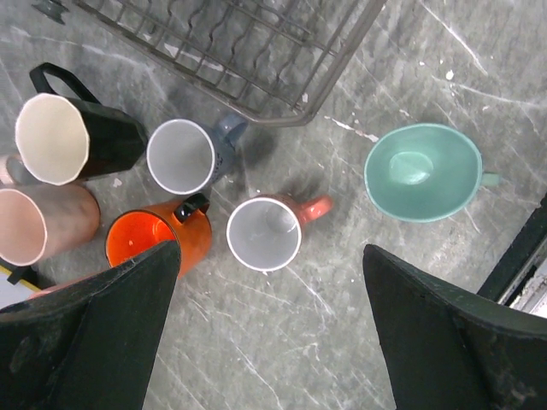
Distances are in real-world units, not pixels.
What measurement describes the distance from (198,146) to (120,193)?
13.2cm

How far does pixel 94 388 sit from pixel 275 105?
0.331 metres

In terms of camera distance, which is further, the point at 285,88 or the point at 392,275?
the point at 285,88

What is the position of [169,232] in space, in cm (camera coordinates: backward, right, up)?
(-41.0, -12.6, -3.1)

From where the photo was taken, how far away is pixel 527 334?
0.064 m

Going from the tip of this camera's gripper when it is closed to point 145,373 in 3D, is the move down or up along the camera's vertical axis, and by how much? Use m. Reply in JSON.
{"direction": "down", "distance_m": 0.036}

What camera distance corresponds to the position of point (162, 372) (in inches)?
18.24

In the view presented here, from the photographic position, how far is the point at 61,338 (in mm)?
61

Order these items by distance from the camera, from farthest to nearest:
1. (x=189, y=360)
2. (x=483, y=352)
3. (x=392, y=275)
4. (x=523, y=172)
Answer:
(x=189, y=360)
(x=523, y=172)
(x=392, y=275)
(x=483, y=352)

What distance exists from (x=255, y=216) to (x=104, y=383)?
0.279 meters

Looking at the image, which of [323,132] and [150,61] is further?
[150,61]

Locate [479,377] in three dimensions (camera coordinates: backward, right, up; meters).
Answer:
(-0.073, 0.045, -0.038)

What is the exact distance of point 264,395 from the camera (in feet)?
1.416

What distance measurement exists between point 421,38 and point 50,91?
36.0 centimetres

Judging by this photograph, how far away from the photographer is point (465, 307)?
8.3 centimetres

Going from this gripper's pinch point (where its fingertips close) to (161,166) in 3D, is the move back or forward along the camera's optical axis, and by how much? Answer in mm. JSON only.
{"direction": "forward", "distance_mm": 175}

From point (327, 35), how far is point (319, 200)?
0.175m

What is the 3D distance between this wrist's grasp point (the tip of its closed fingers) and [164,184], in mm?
200

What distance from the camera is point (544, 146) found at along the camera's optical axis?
31.4 centimetres

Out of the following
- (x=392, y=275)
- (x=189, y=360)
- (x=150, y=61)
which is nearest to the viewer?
(x=392, y=275)

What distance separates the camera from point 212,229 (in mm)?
408

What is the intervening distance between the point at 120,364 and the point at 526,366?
0.302ft

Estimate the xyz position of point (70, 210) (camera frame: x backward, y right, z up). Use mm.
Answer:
(-391, -238, -4)

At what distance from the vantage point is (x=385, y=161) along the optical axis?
34.3 centimetres

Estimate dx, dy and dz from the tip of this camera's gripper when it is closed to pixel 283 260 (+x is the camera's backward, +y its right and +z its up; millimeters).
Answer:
(-159, 9, -30)

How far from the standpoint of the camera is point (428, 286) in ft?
0.330

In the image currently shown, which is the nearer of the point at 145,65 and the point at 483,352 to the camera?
the point at 483,352
